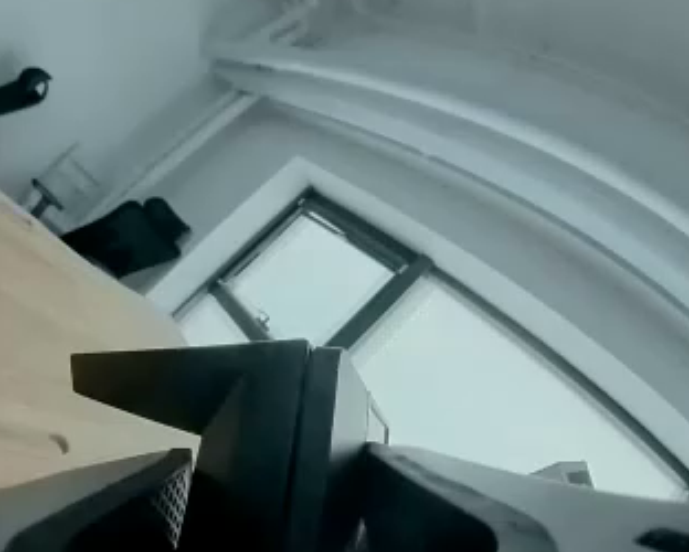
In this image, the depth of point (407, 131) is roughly 1.51 m.
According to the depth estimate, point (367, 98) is 1.62 m from the camera.
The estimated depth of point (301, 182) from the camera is 2.21 m.
